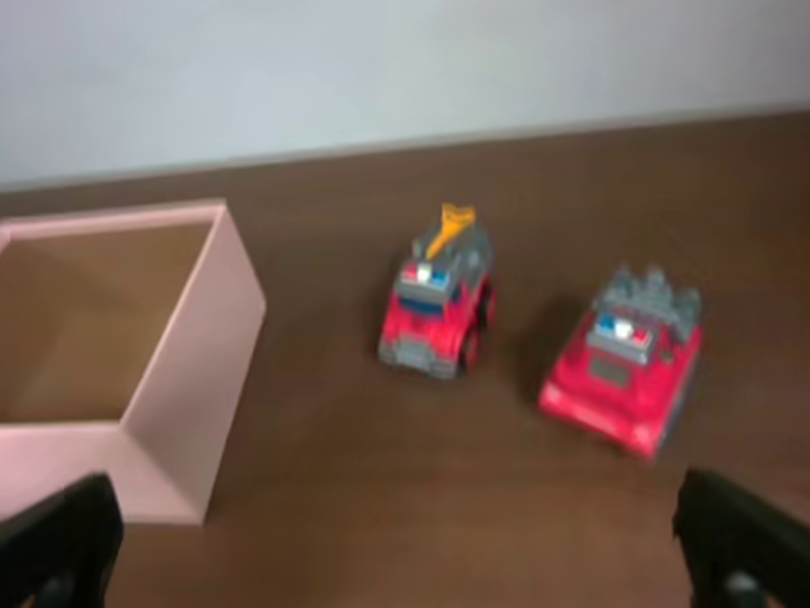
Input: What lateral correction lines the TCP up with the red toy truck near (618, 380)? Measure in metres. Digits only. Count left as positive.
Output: -0.120
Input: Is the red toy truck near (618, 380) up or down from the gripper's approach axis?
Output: down
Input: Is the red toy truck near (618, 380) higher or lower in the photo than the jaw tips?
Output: higher
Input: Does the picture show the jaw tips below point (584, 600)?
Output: no
